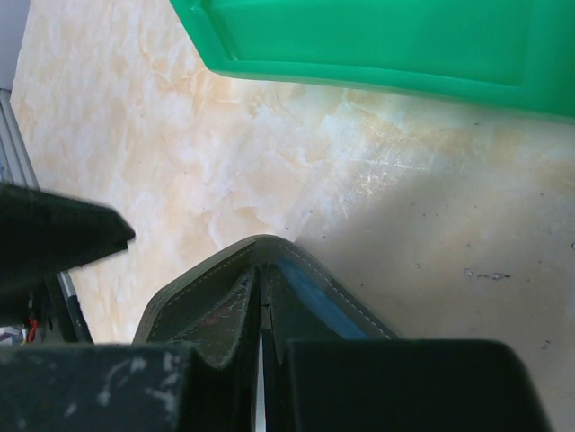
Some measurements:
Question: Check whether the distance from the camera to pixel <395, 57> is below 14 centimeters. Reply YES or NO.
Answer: YES

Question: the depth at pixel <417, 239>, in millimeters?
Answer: 122 millimeters

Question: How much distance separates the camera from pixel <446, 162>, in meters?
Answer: 0.117 meters

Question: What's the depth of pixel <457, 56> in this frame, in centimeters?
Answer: 7.9 centimeters

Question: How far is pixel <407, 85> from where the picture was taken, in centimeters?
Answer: 9.1 centimeters

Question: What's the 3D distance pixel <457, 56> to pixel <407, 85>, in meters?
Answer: 0.014 meters

